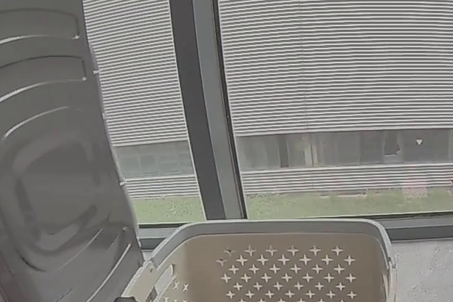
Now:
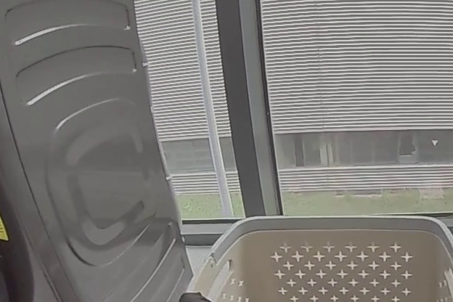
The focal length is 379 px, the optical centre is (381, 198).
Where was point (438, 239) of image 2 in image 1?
[377, 242]
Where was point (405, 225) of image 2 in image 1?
[345, 228]
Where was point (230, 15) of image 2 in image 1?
[185, 19]
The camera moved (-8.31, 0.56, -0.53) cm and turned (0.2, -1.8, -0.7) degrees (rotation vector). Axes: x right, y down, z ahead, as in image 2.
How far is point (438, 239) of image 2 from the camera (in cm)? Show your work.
Match in image 1: (377, 242)
Lens distortion: small
With the camera's turn undone = (377, 242) rotated by (-0.2, 1.8, 0.7) degrees = (388, 243)
Parallax in x = 388 − 438 = -50 px
Pixels from centre = 388 − 381 = 7 px
Depth = (focal length × move right − pixels from centre × move ahead) ÷ parallax = (379 × (-8.31) − 7 × (-0.53)) ÷ (-50) = (-3149.49 − (-3.71)) ÷ (-50) = -3145.78 ÷ (-50) = 62.9 cm
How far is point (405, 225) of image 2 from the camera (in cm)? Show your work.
Match in image 1: (345, 228)
Lens distortion: small
With the camera's turn undone = (345, 228) rotated by (-0.2, 1.8, 0.7) degrees = (357, 229)
Parallax in x = 357 − 405 = -48 px
Pixels from centre = 357 − 381 = -24 px
Depth = (focal length × move right − pixels from centre × move ahead) ÷ parallax = (379 × (-8.31) − (-24) × (-0.53)) ÷ (-48) = (-3149.49 − 12.72) ÷ (-48) = -3162.21 ÷ (-48) = 65.9 cm
